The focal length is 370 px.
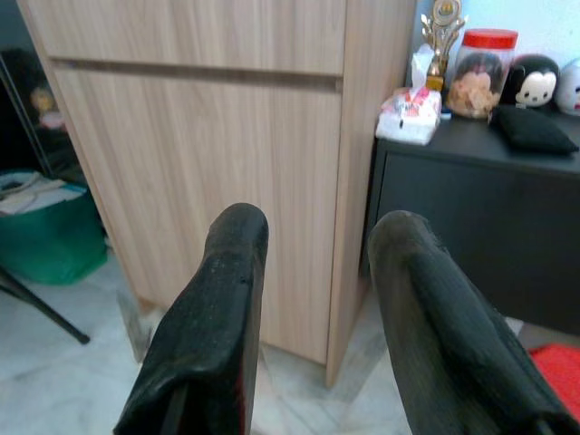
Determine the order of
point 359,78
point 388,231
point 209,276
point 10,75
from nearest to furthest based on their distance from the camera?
1. point 209,276
2. point 388,231
3. point 359,78
4. point 10,75

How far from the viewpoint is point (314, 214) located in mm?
587

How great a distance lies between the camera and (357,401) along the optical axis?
81.6cm

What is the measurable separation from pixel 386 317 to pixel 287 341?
29.86 inches

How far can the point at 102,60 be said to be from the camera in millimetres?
583

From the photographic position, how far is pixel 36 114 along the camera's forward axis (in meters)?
1.110

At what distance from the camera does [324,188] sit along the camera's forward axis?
0.553 m

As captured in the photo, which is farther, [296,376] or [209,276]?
[296,376]

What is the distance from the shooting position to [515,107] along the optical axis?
71.2cm

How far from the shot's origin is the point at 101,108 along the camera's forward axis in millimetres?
644

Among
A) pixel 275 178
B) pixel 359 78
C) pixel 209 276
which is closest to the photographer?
pixel 209 276

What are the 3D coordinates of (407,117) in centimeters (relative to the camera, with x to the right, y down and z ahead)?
(19.9, -17.9, 62.3)

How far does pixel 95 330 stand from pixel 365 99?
89.7 centimetres

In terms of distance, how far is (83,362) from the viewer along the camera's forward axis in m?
0.895

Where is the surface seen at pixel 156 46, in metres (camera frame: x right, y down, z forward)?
(-0.197, -0.257, 0.530)

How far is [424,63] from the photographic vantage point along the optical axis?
0.621m

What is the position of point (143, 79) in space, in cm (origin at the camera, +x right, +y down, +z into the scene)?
(-23.3, -22.5, 57.2)

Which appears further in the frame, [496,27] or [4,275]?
[496,27]

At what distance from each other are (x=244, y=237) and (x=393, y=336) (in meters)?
0.040

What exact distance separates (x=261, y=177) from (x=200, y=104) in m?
0.144

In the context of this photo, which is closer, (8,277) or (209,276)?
(209,276)

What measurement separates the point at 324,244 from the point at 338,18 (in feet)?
1.099

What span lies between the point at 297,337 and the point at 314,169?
1.334ft
